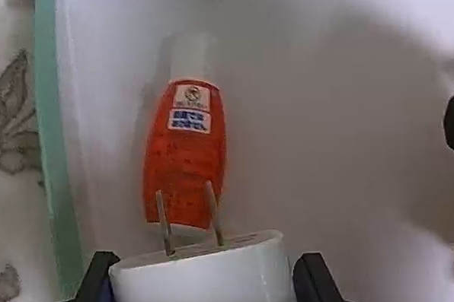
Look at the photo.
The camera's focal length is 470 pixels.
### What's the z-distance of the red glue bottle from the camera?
Maybe 157 millimetres.

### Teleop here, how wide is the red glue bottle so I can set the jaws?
My estimate is 25 millimetres.

